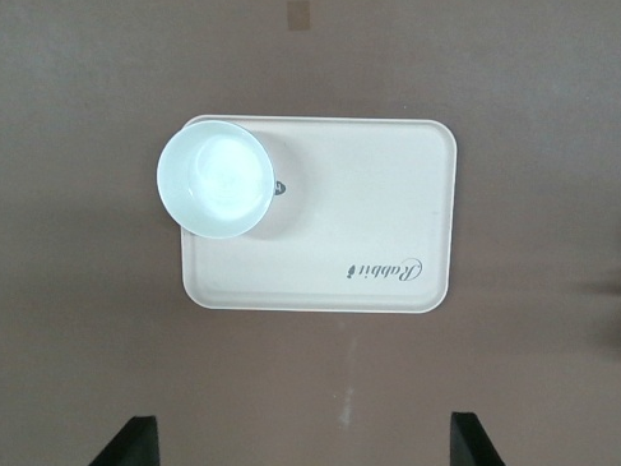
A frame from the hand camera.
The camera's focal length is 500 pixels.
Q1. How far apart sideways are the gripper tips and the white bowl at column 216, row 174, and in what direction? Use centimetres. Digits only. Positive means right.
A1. -12.3

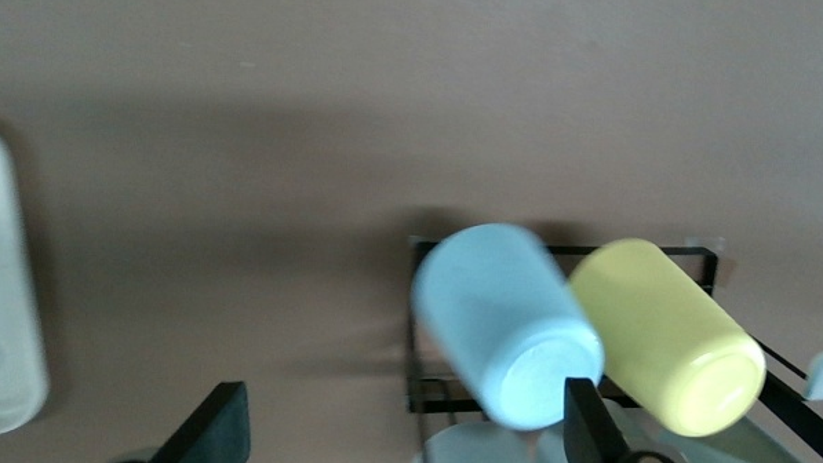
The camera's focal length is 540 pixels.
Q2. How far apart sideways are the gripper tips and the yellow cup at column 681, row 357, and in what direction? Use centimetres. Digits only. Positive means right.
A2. 13.0

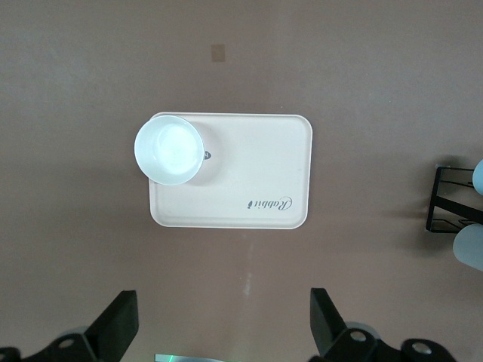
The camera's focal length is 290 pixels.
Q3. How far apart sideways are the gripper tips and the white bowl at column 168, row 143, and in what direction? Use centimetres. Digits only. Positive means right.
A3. -12.8

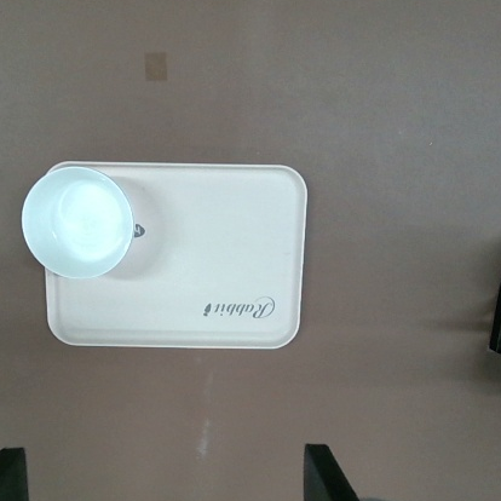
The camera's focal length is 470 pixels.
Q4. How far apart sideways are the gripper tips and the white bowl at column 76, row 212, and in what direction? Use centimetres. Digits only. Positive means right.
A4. -12.8

